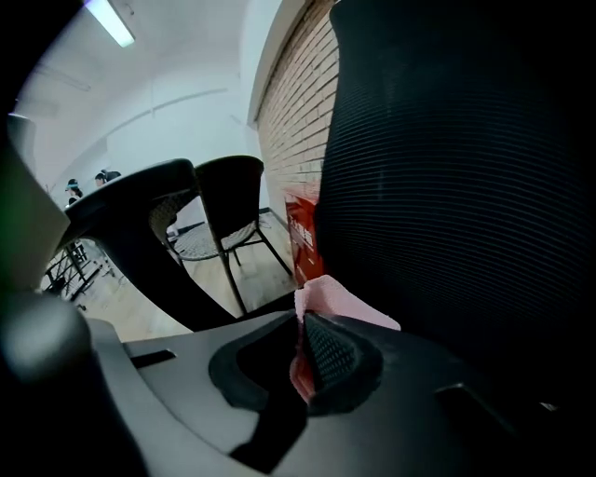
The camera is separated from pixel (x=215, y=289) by 849 mm.
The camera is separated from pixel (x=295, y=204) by 447 mm.
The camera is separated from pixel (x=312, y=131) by 601 mm.
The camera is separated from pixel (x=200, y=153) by 1763 mm.
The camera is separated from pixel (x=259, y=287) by 822 mm.
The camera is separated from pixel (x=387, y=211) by 121 mm.
